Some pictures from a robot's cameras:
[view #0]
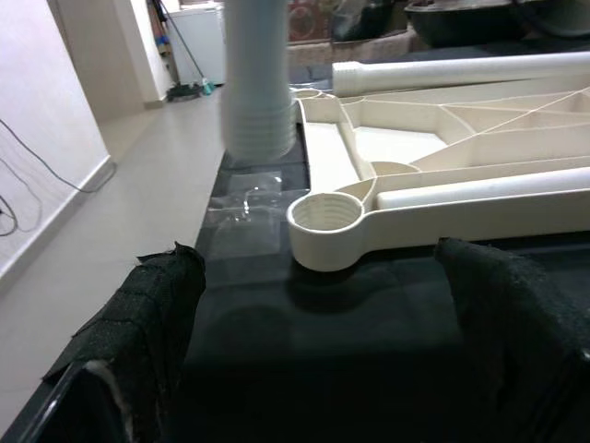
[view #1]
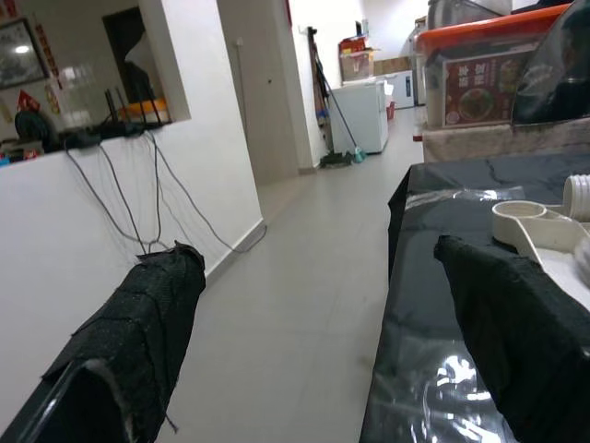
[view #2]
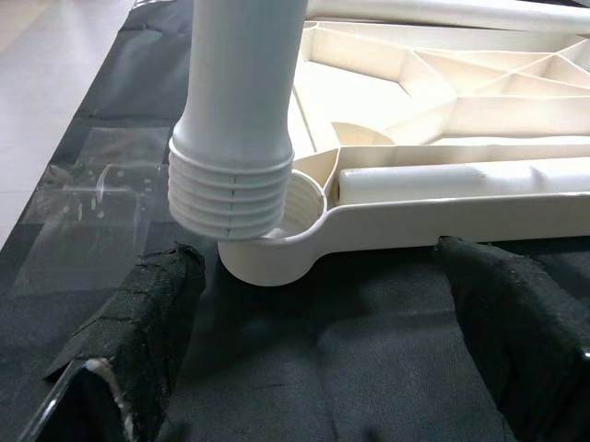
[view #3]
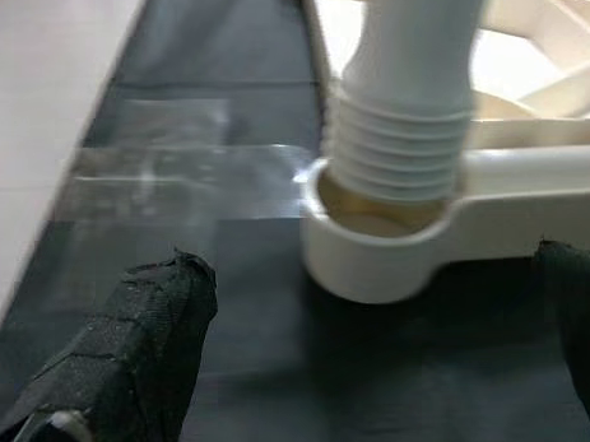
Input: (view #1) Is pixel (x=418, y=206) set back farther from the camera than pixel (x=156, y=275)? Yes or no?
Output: yes
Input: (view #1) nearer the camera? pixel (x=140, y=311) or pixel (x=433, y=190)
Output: Looks like pixel (x=140, y=311).
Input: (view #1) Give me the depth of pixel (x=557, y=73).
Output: Depth: 963 millimeters.
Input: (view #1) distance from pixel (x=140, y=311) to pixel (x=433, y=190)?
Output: Roughly 600 millimeters in a straight line.
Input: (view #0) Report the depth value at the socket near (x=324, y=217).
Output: About 250 millimeters from the camera.
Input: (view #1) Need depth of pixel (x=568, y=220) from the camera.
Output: 343 millimeters or so.
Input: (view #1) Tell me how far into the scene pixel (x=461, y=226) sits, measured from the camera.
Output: Its depth is about 466 millimeters.
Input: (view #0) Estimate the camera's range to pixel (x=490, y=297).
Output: I'd say 77 millimeters.
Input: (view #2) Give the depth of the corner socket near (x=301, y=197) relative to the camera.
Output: Estimated at 168 millimeters.
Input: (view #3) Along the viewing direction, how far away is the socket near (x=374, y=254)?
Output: Somewhere near 151 millimeters.
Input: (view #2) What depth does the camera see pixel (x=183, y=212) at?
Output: Pixel (x=183, y=212) sits about 125 millimeters away.
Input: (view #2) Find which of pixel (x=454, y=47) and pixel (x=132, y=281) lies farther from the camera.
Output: That's pixel (x=454, y=47).
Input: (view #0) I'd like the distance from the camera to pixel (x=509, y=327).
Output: It's 70 millimeters away.
